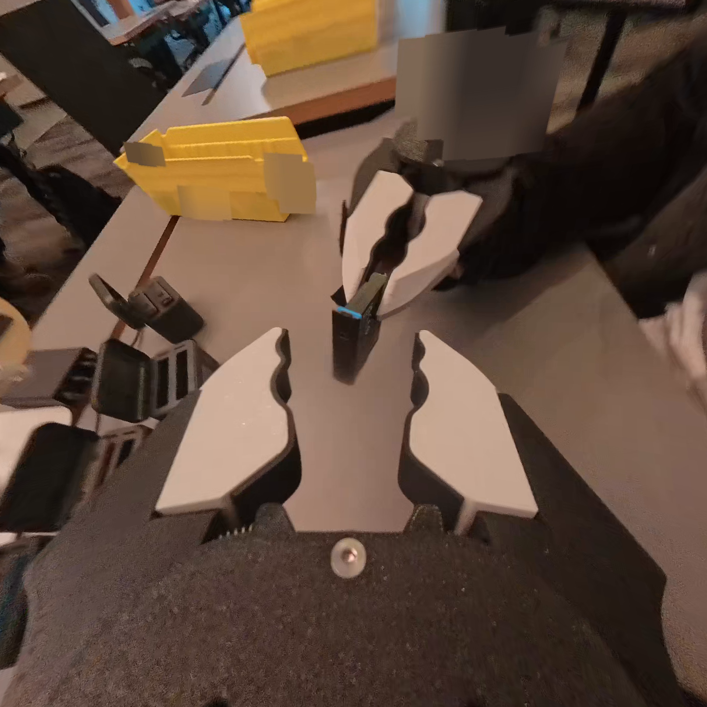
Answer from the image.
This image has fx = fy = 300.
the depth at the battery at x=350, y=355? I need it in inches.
Approx. 6 in

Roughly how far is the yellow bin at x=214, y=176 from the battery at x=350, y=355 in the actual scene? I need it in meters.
Approx. 0.42 m

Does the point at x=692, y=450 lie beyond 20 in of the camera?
Nope

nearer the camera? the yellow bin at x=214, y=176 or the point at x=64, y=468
The point at x=64, y=468

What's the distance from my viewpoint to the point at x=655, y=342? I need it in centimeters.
Approx. 25 cm

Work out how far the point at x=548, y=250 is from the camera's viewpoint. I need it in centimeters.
Approx. 33 cm

